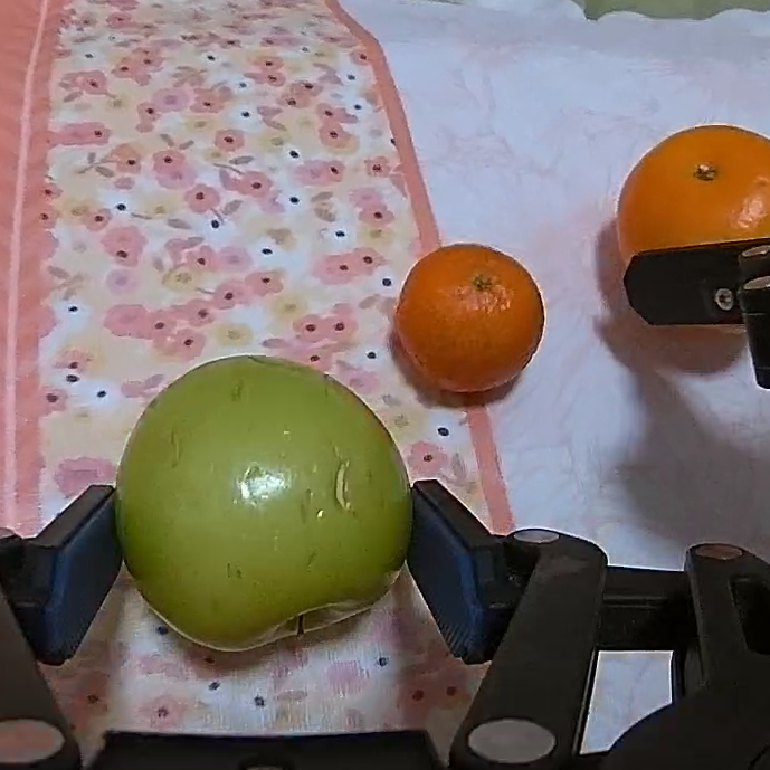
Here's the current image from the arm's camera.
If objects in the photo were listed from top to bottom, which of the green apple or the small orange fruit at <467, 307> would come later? The green apple
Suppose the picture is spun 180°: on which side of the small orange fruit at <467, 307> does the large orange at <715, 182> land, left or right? Left
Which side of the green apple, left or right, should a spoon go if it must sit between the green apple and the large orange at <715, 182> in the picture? Right
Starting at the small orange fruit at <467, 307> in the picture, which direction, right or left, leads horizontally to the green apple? Left
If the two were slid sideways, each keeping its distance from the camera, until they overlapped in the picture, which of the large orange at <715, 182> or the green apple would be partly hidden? The large orange
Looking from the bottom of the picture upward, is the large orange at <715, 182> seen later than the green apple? Yes
